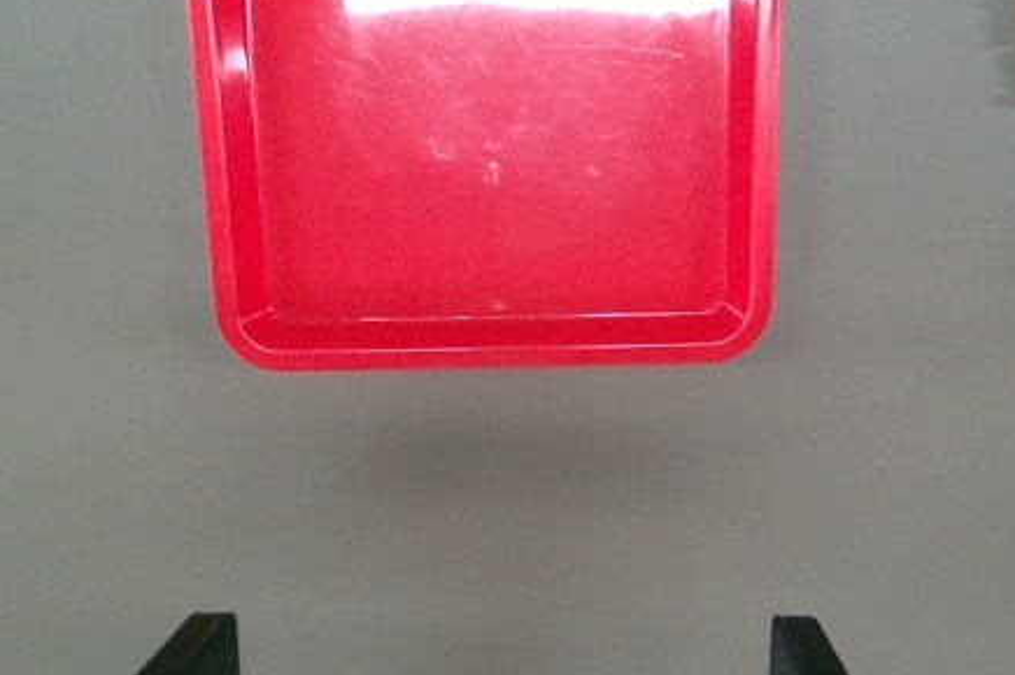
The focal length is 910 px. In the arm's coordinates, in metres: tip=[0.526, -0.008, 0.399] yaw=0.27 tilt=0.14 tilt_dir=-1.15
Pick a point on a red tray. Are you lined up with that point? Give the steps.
Red tray: pixel (490, 133)
Spot straight below the gripper: (532, 248)
Offset right in the picture ≈ -0.023 m
Offset up in the picture ≈ 0.071 m
Picture right, in the arm's axes = (cos(yaw), sin(yaw)) = (cos(0.27), sin(0.27)) = (0.964, 0.267)
Picture up, in the arm's axes = (-sin(yaw), cos(yaw)) = (-0.267, 0.964)
Move = offset right × picture right + offset up × picture up = -0.023 × (0.964, 0.267) + 0.071 × (-0.267, 0.964) = (-0.041, 0.062) m
Goal = tip + move = (0.526, -0.008) + (-0.041, 0.062) = (0.485, 0.054) m
Distance to move = √((-0.041)² + 0.062²) = 0.074 m
Lined up (within 0.02 m)? 0.074 ≥ 0.02, so no
